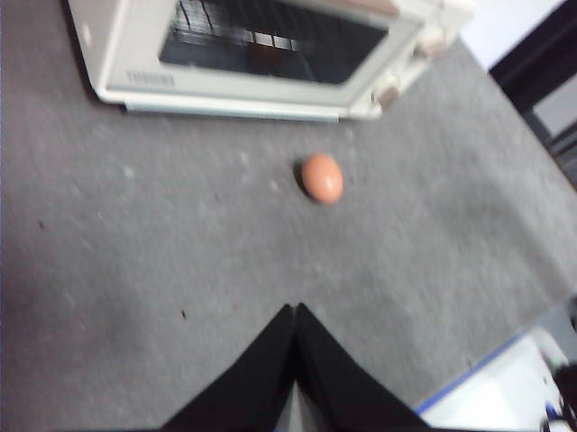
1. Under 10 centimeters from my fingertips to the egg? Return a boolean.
False
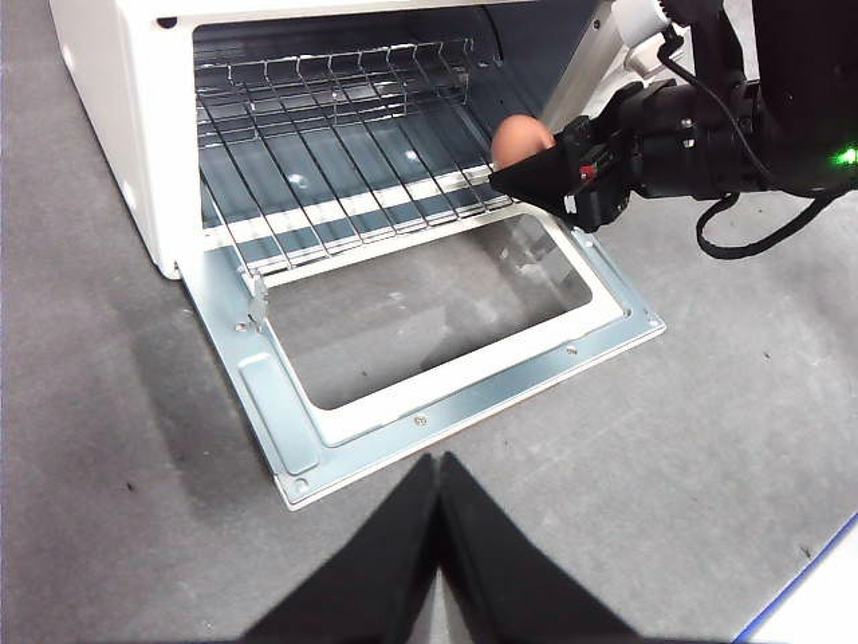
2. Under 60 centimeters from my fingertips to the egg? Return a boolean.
True
